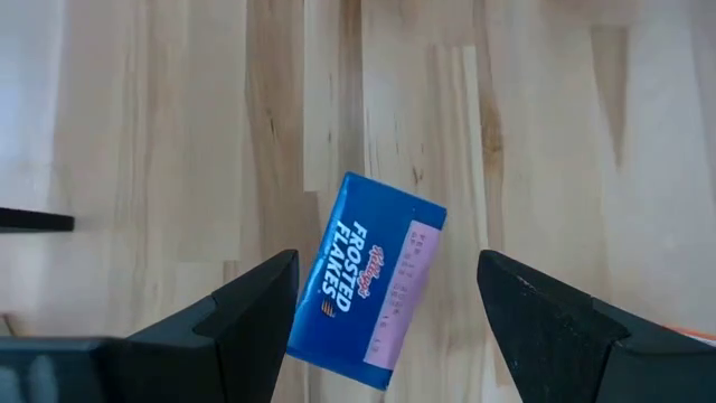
how much sideways and how much vertical for the gripper to target the blue cereal box at pixel [367, 294]
[inches] Digits only. Count right and down as positive.
(-0.3, +0.8)

What's the forward offset of the blue cereal box at pixel [367, 294] from the fingertips along the tool axis? [inches] Digits only.
0.7

